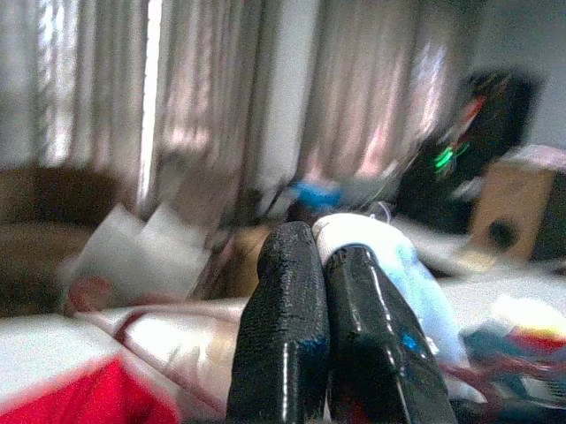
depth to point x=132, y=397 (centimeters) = 36.0
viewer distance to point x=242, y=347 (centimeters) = 6.1
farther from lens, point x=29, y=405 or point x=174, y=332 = point x=174, y=332
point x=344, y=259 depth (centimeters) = 7.7
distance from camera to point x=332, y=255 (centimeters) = 7.9
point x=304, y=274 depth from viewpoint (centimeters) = 7.1
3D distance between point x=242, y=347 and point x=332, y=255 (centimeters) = 2.8
